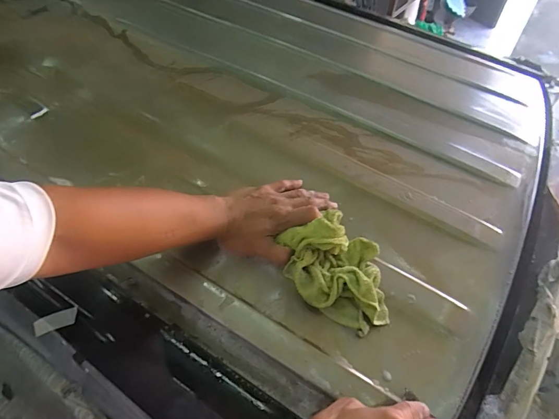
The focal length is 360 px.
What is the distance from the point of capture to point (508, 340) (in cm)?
44.9

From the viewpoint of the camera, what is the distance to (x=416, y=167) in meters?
0.620

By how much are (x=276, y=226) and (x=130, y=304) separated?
0.208m

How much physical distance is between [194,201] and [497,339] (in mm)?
408

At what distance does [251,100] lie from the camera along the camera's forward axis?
2.351 feet

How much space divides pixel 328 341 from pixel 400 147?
37.8 cm

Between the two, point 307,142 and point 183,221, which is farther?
point 307,142

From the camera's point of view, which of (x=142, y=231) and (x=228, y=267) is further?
(x=228, y=267)

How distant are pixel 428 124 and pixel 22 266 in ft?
2.248

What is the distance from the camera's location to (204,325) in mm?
444

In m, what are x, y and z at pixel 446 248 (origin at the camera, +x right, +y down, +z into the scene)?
(0.240, 0.056, 0.524)

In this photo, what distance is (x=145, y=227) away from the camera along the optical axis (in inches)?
14.42

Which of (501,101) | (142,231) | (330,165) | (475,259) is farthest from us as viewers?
(501,101)

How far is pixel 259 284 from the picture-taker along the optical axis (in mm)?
469

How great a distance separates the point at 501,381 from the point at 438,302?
0.106 meters

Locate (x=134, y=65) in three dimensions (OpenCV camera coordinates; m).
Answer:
(-0.307, -0.305, 0.772)

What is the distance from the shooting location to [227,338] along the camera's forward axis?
435 millimetres

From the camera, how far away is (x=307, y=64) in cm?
92.4

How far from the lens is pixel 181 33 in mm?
1028

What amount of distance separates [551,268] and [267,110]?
1.705 ft

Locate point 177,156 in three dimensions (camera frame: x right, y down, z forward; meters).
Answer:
(-0.185, -0.097, 0.659)

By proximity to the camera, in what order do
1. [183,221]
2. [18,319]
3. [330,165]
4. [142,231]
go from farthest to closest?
[330,165]
[18,319]
[183,221]
[142,231]
